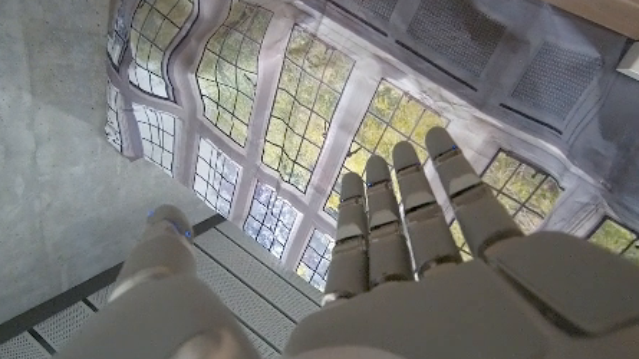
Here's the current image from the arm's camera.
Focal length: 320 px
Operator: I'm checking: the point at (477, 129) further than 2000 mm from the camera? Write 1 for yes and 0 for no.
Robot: 0
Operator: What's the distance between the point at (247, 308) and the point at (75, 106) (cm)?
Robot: Roughly 111.1 cm in a straight line.
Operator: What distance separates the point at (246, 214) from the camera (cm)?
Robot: 103.4 cm from the camera.
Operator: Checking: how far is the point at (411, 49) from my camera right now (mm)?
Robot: Estimated at 653 mm.
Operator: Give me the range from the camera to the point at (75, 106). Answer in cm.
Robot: I'd say 115.6 cm.
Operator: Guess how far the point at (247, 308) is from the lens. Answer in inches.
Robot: Looks like 67.2 in.
